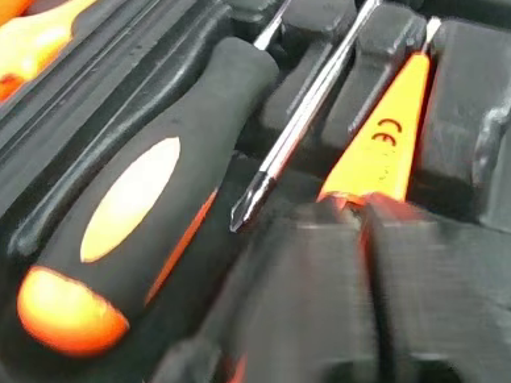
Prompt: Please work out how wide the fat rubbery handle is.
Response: 22 millimetres

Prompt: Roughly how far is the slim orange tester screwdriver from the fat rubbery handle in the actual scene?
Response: 52 millimetres

